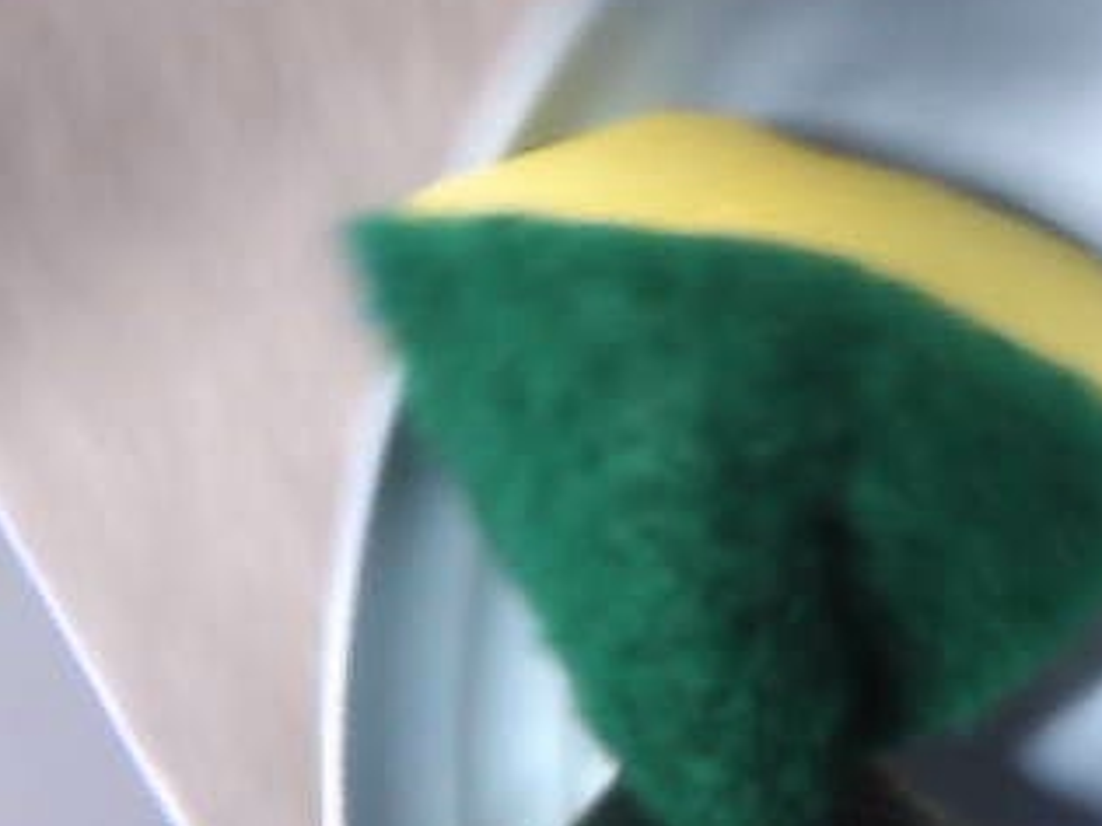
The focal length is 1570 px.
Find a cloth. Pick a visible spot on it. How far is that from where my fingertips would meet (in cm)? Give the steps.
Where the fingertips would meet: pixel (747, 754), depth ≈ 13.4 cm
Cloth: pixel (795, 456), depth ≈ 12.1 cm
Ahead = object depth − fingertip depth = 12.1 − 13.4 = -1.3 cm
Right of the fingertips ≈ 0.4 cm
Down from the fingertips ≈ -2.5 cm
Distance = √(ahead² + right² + down²) = √((-1.3)² + 0.4² + (-2.5)²) = 2.8 cm
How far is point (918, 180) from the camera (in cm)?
15.5
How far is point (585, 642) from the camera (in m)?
0.12
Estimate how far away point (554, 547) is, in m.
0.12
